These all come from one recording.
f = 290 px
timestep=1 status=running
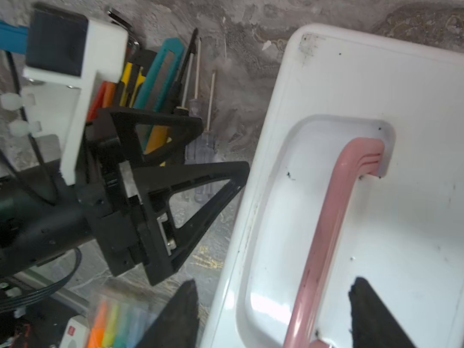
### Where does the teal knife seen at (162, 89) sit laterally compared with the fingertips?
left by 12.3 cm

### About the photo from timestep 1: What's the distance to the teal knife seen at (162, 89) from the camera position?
34.2 cm

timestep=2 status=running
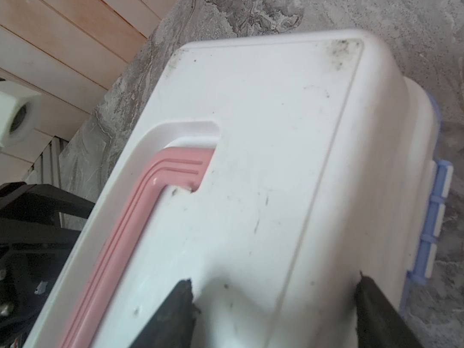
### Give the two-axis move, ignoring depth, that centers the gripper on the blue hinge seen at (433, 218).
right by 6.7 cm, up by 0.8 cm

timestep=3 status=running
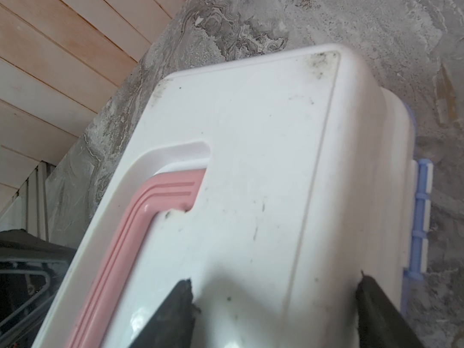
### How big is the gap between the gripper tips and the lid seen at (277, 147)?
4.7 cm

